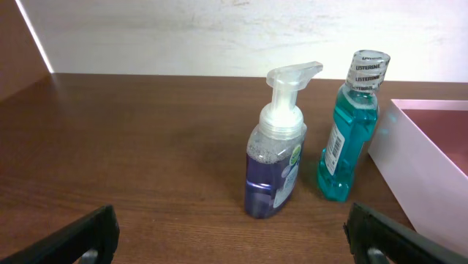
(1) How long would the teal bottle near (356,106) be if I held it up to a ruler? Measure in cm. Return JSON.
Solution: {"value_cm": 17}
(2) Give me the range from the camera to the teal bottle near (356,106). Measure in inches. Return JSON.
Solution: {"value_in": 9}
